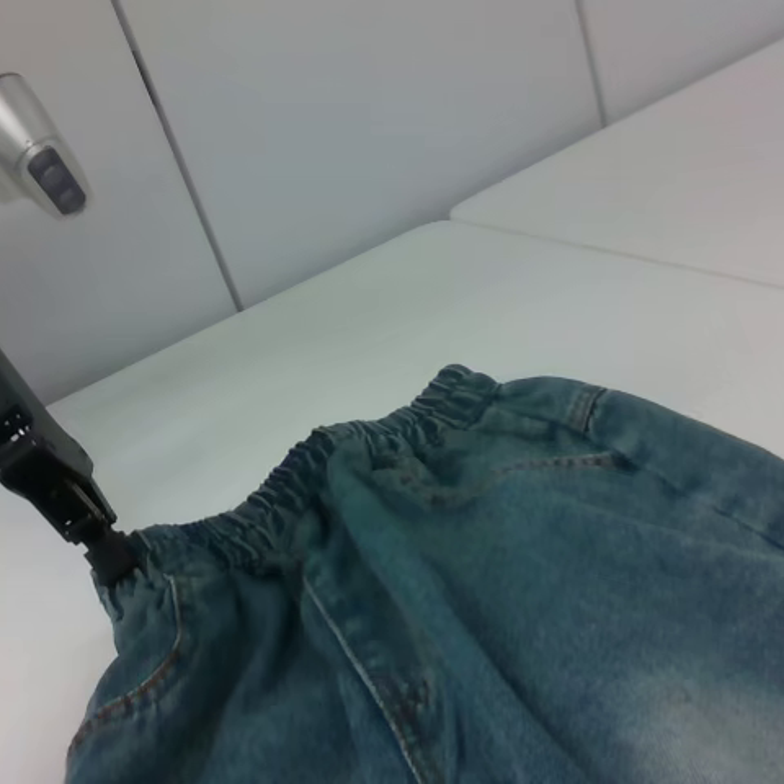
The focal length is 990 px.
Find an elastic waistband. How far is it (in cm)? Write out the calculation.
Position in the image: (240, 538)
Edge pixels: (162, 570), (494, 381)
Apparent span = sqrt((494 - 162)^2 + (570 - 381)^2) = 382 px
Actual span: about 19.7 cm
Depth = focal length * actual span / apparent span = 990 * 19.7 / 382 = 51.1 cm
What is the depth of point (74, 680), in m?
0.46
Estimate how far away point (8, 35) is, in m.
0.70
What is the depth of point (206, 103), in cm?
76.7
